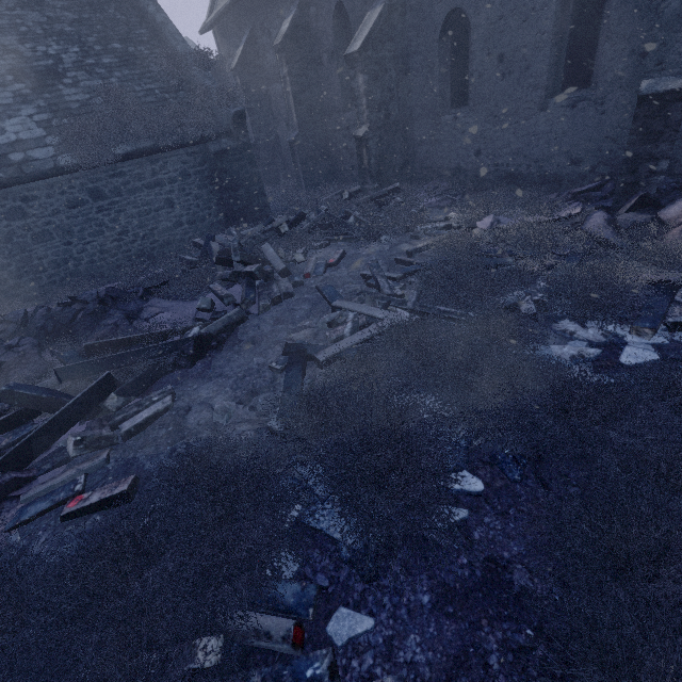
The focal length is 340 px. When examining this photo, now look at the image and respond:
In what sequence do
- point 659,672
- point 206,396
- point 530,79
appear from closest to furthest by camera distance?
point 659,672 < point 206,396 < point 530,79

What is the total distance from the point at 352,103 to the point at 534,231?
9.21 m

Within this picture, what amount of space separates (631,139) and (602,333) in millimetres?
3937

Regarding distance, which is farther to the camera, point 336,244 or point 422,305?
point 336,244

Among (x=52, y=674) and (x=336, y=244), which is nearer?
(x=52, y=674)

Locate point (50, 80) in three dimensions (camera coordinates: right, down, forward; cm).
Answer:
(-748, -672, 879)

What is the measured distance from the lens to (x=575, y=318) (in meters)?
4.18

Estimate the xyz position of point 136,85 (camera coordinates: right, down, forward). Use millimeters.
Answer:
(-5643, -7058, 9430)

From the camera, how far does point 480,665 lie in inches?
78.8

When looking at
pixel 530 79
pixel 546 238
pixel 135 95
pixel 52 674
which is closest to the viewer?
pixel 52 674

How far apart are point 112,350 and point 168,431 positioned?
2.06m

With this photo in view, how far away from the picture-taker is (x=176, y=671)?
1.97 meters

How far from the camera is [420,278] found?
18.8ft

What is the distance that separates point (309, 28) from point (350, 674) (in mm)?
15837

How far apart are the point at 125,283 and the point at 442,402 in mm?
7661

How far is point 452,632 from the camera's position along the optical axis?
214 cm

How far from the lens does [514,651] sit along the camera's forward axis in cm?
202

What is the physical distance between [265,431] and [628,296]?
456 centimetres

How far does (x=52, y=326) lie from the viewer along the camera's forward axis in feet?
19.3

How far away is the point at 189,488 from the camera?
3041mm

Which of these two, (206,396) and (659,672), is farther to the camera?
(206,396)

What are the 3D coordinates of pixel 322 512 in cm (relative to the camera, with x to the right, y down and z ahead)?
(-16, 144, 287)

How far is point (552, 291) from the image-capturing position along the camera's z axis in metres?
4.41
